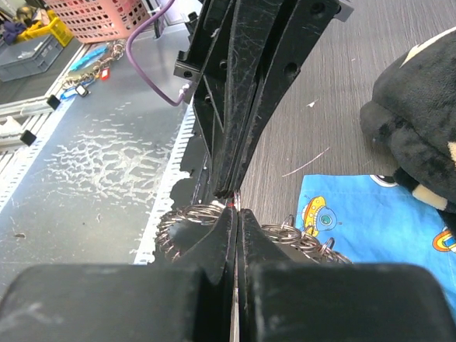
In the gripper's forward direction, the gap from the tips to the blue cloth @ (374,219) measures 0.107 metres.
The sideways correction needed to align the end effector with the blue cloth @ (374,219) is 0.156 metres to the right.
